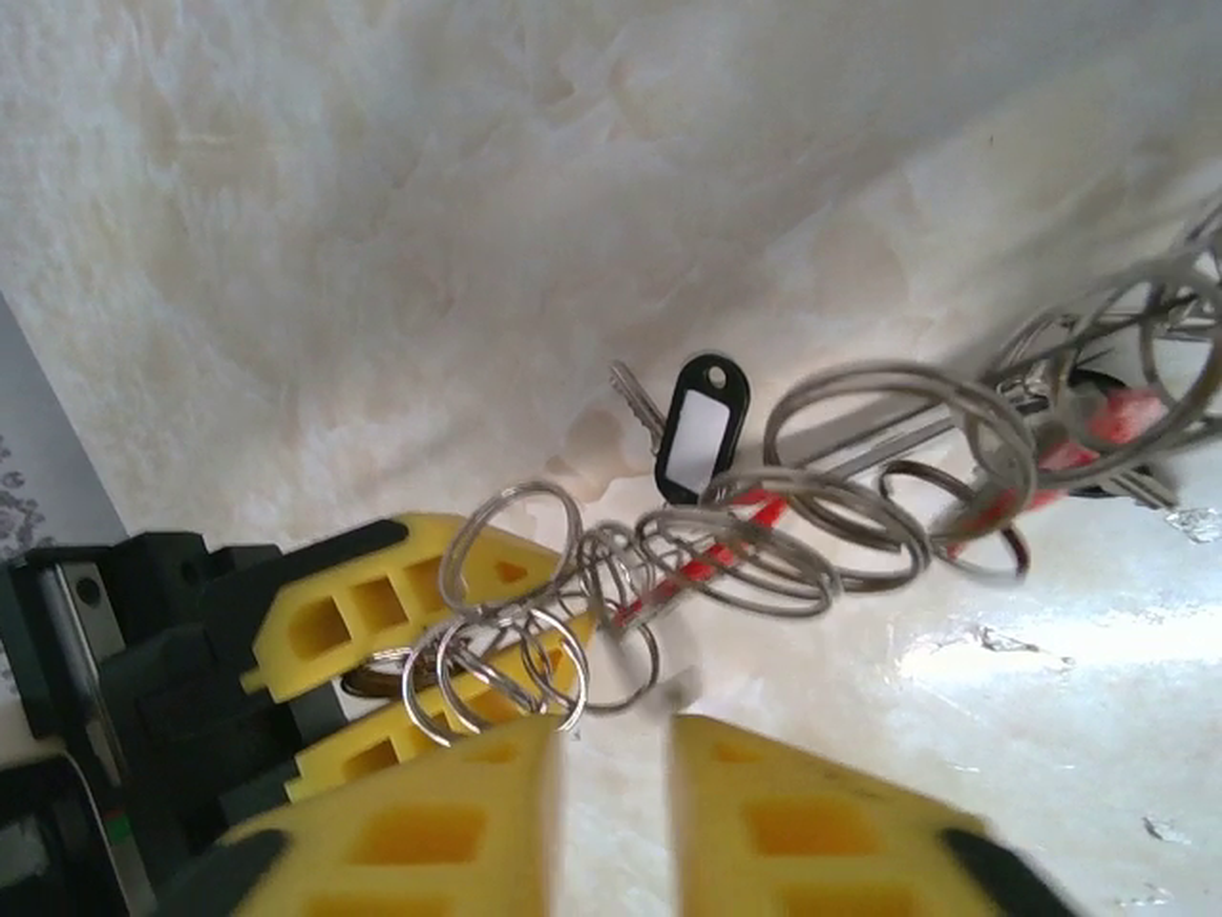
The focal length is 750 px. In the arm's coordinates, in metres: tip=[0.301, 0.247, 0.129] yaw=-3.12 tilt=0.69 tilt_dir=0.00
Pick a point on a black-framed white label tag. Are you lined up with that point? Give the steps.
Black-framed white label tag: pixel (711, 400)
Spot straight below the gripper: (930, 451)
Offset right in the picture ≈ -0.059 m
Offset up in the picture ≈ 0.000 m
Picture right, in the arm's axes = (cos(yaw), sin(yaw)) = (cos(-3.12), sin(-3.12)) = (-1.000, -0.022)
Picture up, in the arm's axes = (-sin(yaw), cos(yaw)) = (0.022, -1.000)
Move = offset right * picture right + offset up * picture up = -0.059 * (-1.000, -0.022) + 0.000 * (0.022, -1.000) = (0.059, 0.001) m
New position = tip + move = (0.301, 0.247) + (0.059, 0.001) = (0.360, 0.248) m
Distance to move = sqrt(0.059^2 + 0.001^2) = 0.059 m
Lined up (within 0.02 m)? 0.059 >= 0.02, so no
